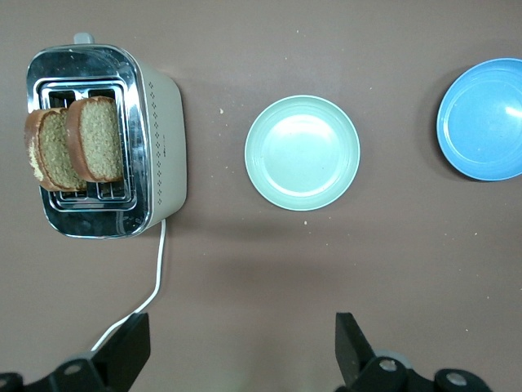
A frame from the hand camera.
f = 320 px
Scanning sideways across the image, starting from which edge, left or right, would the toaster turn up sooner?

left

If the goal is to get the toaster nearer the photo's vertical midline, should I tap its left or right side?

left

